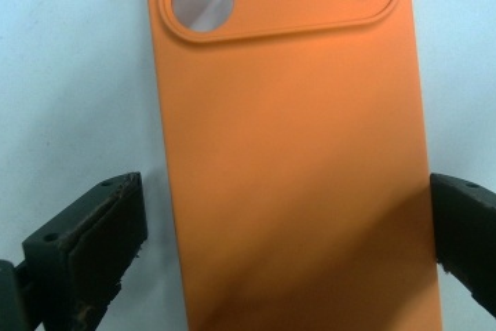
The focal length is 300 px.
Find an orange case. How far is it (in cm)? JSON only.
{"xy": [291, 113], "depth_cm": 8.4}
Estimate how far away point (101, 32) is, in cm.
9.6
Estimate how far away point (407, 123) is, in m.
0.084
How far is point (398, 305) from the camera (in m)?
0.080
